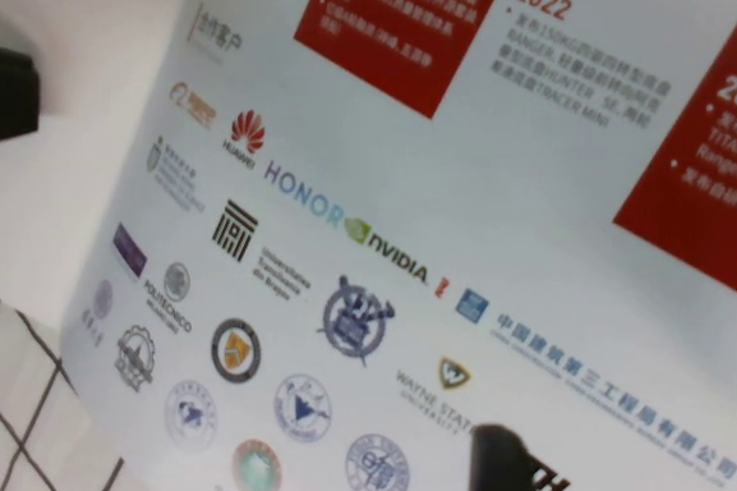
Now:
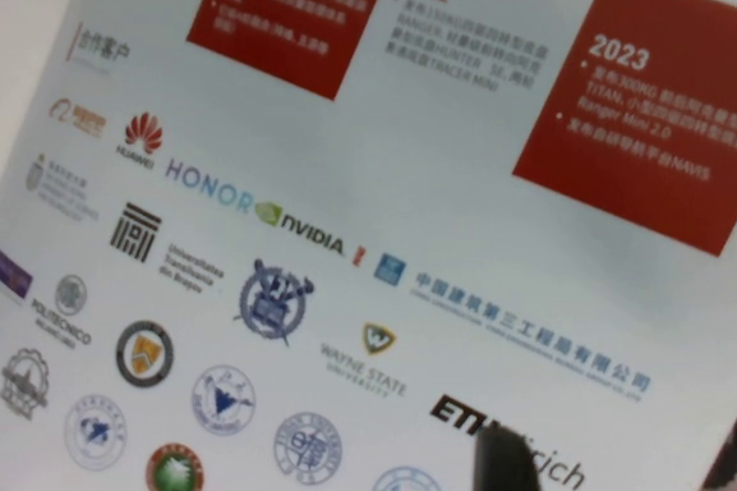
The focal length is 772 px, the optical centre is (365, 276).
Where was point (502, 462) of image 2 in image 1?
on the gripper
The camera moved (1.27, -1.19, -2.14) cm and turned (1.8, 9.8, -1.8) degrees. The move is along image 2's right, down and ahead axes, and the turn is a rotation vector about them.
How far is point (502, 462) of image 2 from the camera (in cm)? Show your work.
In image 1: it moves with the camera, so can't triangulate
Depth ≈ 10.2 cm
